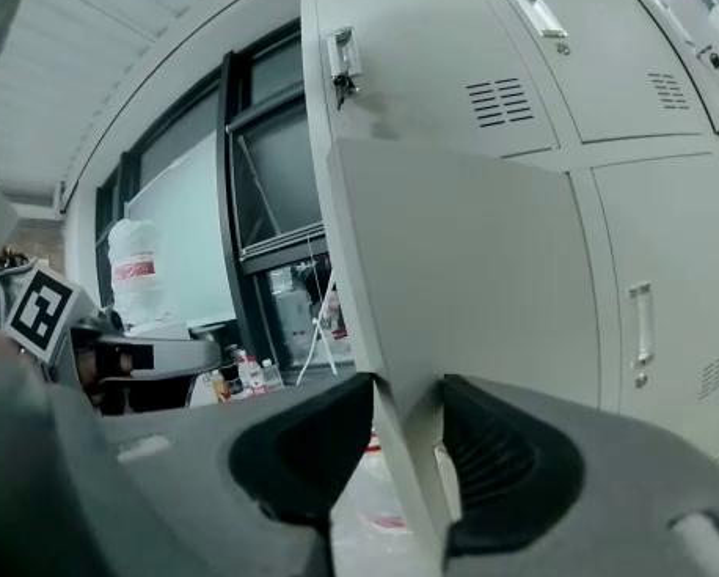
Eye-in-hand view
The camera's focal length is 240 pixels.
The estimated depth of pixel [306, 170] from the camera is 1189 millimeters.
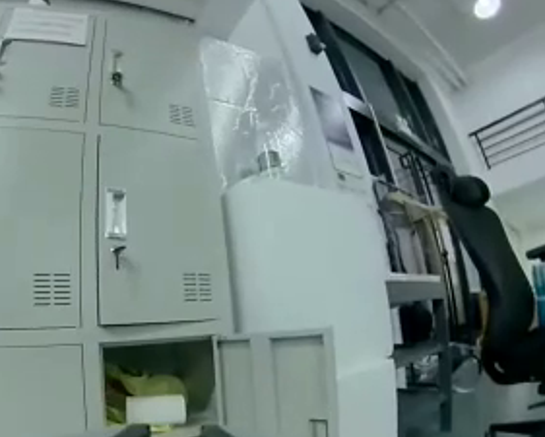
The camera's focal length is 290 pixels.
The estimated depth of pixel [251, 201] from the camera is 716 millimeters.
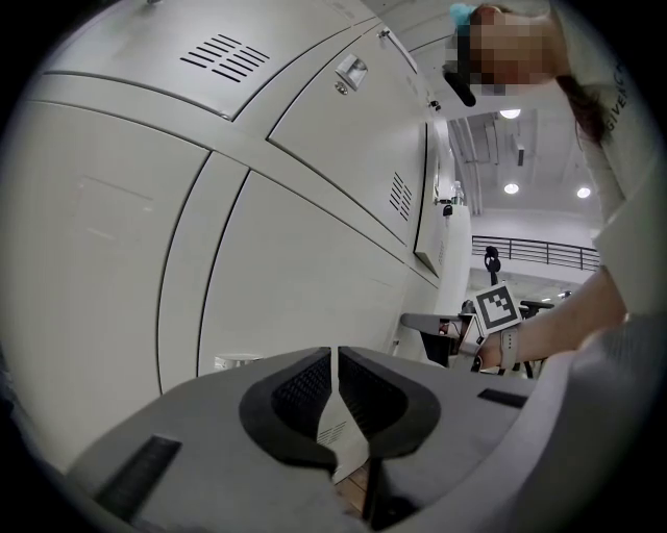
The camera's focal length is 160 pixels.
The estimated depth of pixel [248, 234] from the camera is 107 millimeters.
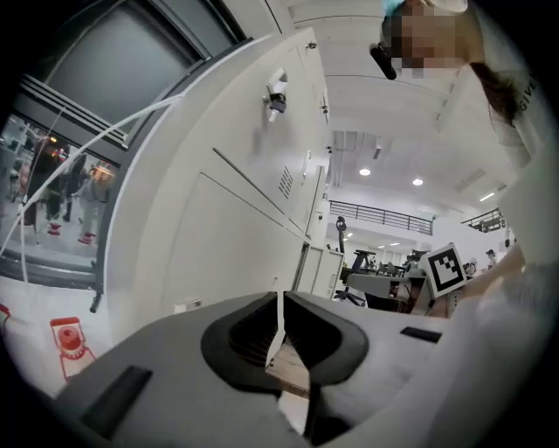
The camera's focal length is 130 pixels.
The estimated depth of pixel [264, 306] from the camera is 81 millimeters.
